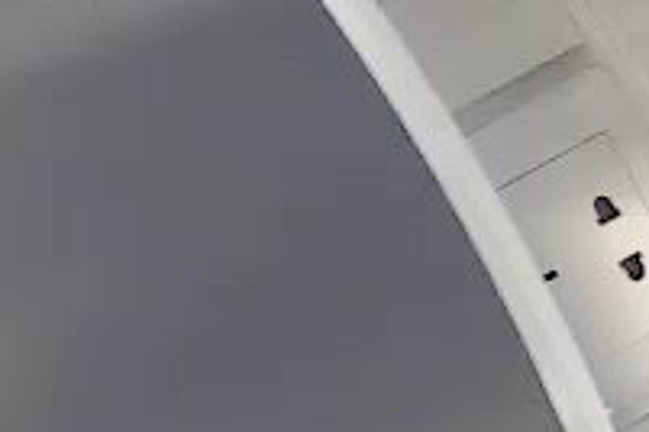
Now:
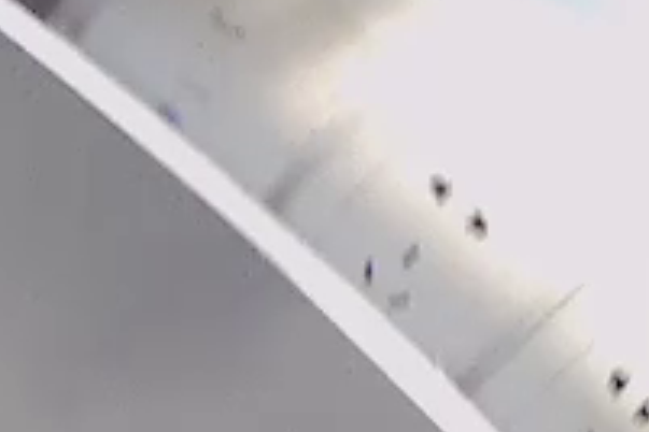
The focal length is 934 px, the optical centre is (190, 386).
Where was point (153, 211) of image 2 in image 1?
[286, 46]
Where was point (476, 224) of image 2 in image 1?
[632, 263]
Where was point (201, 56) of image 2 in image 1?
out of view
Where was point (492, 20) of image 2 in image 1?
out of view
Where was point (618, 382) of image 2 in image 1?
out of view
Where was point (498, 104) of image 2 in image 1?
out of view
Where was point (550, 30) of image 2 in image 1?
out of view
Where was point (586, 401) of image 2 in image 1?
out of view
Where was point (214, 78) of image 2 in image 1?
out of view
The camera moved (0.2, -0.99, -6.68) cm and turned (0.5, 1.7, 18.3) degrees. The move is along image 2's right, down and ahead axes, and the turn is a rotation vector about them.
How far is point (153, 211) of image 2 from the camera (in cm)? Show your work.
Match in image 1: (286, 46)
Lens distortion: too large to triangulate
Estimated depth ≈ 17.8 cm
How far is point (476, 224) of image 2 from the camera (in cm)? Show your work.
Match in image 1: (632, 263)
Lens distortion: too large to triangulate
Estimated depth ≈ 28.0 cm
